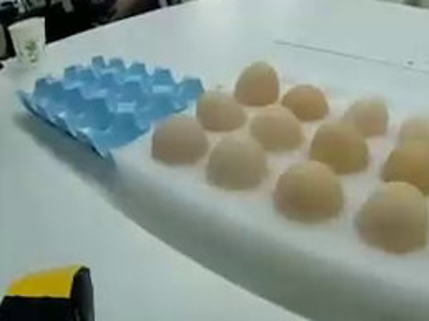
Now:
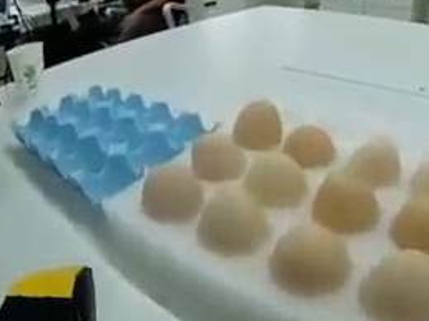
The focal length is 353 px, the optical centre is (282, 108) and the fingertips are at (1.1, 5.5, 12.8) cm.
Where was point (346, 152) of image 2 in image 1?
[340, 108]
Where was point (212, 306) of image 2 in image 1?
[216, 241]
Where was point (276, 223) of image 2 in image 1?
[277, 164]
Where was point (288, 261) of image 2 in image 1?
[288, 195]
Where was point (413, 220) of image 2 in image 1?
[400, 164]
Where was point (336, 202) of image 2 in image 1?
[331, 147]
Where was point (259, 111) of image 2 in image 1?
[259, 72]
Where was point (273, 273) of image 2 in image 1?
[275, 205]
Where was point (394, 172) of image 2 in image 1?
[384, 124]
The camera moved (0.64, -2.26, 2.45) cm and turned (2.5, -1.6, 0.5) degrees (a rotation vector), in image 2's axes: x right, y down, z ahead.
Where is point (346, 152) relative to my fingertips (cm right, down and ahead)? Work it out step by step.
Match in image 1: (340, 108)
Lens distortion: small
With the camera's turn undone = (340, 108) rotated by (-2.5, 1.6, -0.5) degrees = (350, 123)
Shift in y = 123 − 152 = -29 px
Pixels from centre = 123 − 108 = 15 px
Depth = (focal length × move down − pixels from centre × move ahead) / shift = (353 × (-2.26) − 15 × 2.45) / (-29) = (-797.78 − 36.75) / (-29) = -834.53 / (-29) = 28.8 cm
Right of the camera = (x − centre x) × depth / focal length = (346 − 282) × 28.8 / 353 = 5.2 cm
Down from the camera = (y − centre y) × depth / focal length = (152 − 108) × 28.8 / 353 = 3.6 cm
From the fingertips = (right, down, depth) − fingertips = (5.2, 3.6, 28.8) − (1.1, 5.5, 12.8) = (4.1, -1.9, 16.0) cm
Between the fingers? no
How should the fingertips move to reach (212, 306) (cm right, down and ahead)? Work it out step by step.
Match in image 1: (216, 241)
Lens distortion: too large to triangulate
Depth ≈ 17.6 cm
Right of the camera ≈ -4.0 cm
Down from the camera ≈ 11.4 cm
From the fingertips = (right, down, depth) − fingertips = (-4.0, 11.4, 17.6) − (1.1, 5.5, 12.8) = (-5.1, 5.9, 4.8) cm
Between the fingers? no
